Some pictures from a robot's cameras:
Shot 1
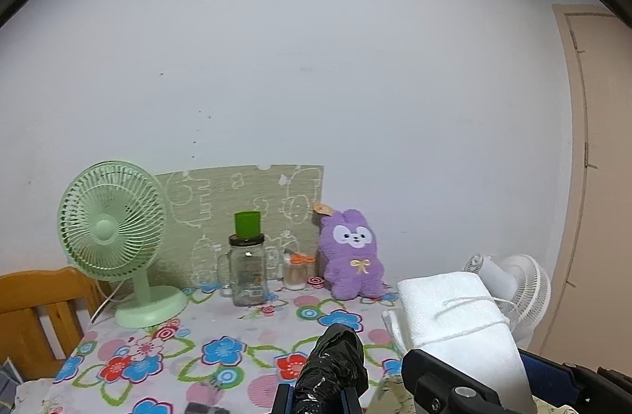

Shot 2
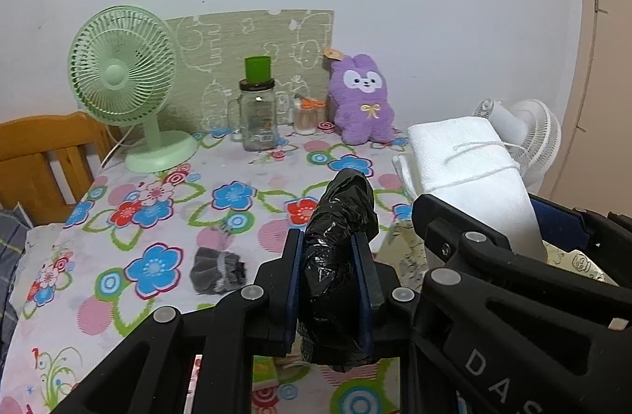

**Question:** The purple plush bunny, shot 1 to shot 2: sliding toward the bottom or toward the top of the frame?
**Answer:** toward the top

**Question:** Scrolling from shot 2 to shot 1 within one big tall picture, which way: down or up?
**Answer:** up

